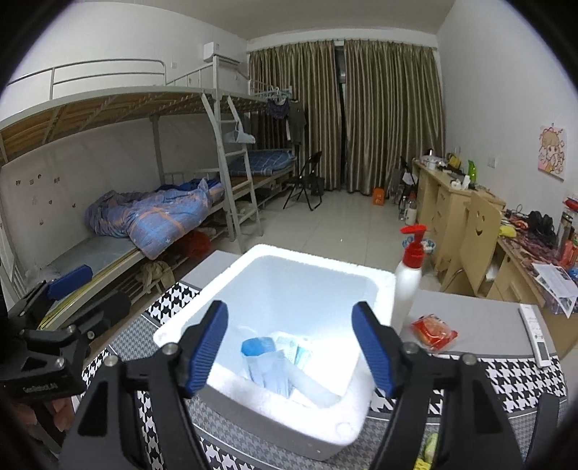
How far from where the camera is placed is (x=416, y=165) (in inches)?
105.32

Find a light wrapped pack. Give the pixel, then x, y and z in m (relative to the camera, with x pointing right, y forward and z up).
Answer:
(300, 352), at (0.015, 0.287, -0.150)

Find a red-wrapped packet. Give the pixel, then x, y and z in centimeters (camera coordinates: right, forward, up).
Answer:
[433, 332], at (23.9, 29.0, -14.2)

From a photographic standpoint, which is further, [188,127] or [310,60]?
[310,60]

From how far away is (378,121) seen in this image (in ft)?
9.514

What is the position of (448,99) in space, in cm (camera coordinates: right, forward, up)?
(238.2, 210.8, 220.6)

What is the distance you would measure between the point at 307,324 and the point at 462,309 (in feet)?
1.135

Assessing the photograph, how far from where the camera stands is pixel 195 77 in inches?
87.07

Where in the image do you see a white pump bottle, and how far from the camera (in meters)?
(408,278), 0.245 meters

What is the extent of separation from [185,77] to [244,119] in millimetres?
1516

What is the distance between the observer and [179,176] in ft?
7.708

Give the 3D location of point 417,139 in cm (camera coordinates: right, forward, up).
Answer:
(202.5, 277.7, 169.6)

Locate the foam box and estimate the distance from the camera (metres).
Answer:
(274, 426), 0.109 metres

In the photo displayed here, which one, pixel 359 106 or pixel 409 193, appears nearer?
pixel 409 193

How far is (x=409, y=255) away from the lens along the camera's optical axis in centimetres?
24.8

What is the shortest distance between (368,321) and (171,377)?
8.6 cm

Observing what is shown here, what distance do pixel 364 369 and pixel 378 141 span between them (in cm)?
368.1

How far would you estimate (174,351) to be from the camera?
71mm

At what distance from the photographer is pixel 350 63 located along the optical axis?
2542mm

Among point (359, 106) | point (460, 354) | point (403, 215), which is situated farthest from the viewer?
point (359, 106)

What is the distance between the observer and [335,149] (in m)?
3.390

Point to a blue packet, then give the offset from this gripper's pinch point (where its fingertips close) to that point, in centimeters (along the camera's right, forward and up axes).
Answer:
(258, 347), offset (-3.2, 7.8, -6.6)

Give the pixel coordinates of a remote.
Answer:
[534, 336]
